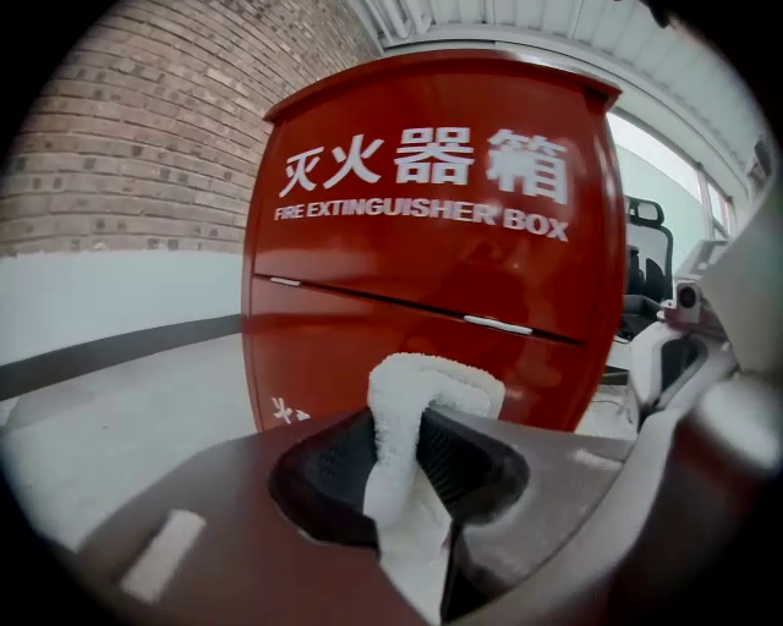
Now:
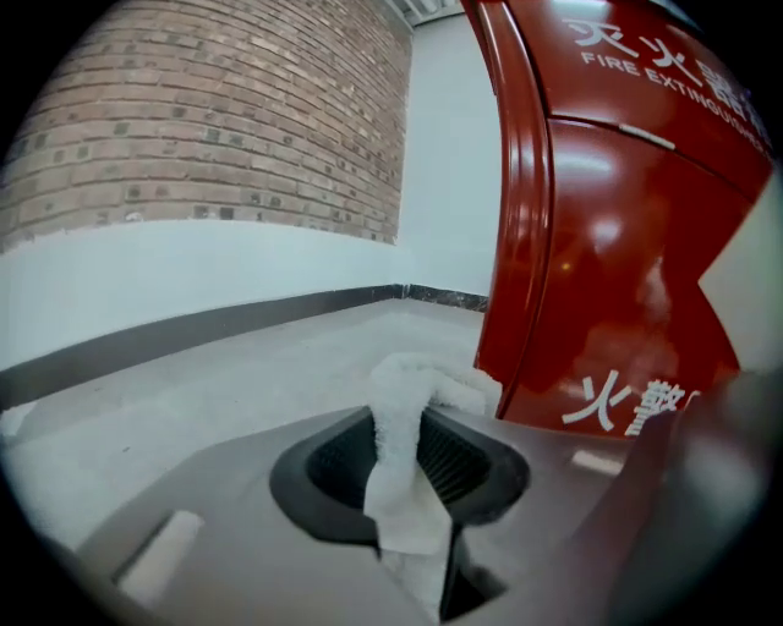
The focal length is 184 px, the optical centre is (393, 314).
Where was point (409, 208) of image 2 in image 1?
hidden
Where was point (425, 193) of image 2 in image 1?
hidden
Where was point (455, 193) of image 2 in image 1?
hidden
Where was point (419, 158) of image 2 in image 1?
hidden
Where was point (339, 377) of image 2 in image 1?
[247, 383]
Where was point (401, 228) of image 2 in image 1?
hidden
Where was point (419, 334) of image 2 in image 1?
hidden
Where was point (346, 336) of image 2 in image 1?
hidden
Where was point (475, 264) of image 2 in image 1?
hidden
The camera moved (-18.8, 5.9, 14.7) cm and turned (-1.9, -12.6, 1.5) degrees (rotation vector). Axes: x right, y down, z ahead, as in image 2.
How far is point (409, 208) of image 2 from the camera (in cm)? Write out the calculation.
Same point in image 1: hidden, so can't triangulate
Depth ≈ 110.4 cm
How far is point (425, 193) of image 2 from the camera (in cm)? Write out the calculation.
Same point in image 1: hidden, so can't triangulate
Depth ≈ 102.5 cm
